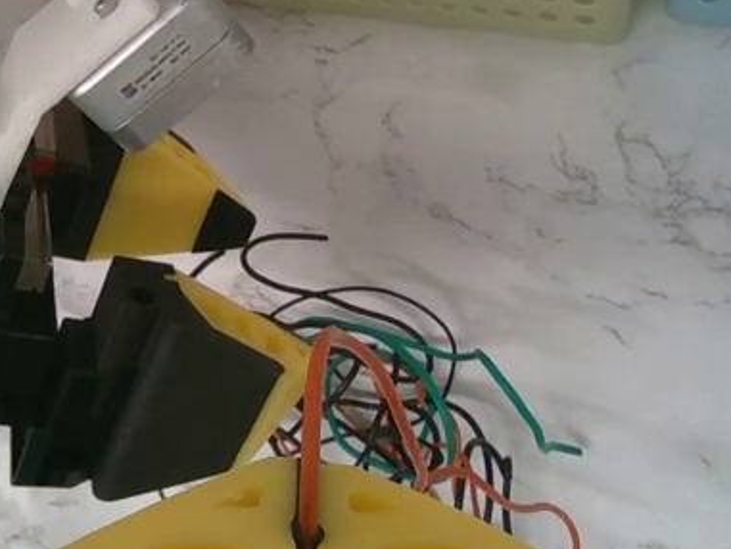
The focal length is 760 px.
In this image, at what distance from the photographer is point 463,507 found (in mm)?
301

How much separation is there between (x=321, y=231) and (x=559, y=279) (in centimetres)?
10.6

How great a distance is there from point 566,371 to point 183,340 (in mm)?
177

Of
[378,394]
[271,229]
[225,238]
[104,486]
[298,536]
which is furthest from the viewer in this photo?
[271,229]

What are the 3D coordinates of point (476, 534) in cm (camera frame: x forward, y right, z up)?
(7.5, 1.0, -2.5)

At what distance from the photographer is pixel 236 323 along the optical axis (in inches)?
7.57

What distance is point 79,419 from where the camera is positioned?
0.182 m

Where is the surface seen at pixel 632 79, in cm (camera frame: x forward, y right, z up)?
(32.3, 11.2, 8.2)

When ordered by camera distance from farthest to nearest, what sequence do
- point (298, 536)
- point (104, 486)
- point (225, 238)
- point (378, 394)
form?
point (378, 394)
point (225, 238)
point (104, 486)
point (298, 536)

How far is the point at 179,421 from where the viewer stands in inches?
7.37

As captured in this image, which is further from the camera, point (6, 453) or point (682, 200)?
point (6, 453)

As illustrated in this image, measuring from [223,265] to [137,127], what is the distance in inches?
7.07

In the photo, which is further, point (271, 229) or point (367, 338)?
point (271, 229)

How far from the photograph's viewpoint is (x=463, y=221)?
12.96 inches

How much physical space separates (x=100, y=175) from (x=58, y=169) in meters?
0.042

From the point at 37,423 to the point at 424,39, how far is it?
252 mm

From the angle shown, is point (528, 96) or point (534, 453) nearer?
point (534, 453)

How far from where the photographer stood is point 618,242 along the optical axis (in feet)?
1.013

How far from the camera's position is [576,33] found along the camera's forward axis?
0.325m

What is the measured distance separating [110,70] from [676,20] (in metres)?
0.253

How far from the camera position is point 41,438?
0.599ft

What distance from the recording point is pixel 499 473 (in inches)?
11.81

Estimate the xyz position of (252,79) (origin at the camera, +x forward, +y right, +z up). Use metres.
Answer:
(0.379, -0.058, 0.100)
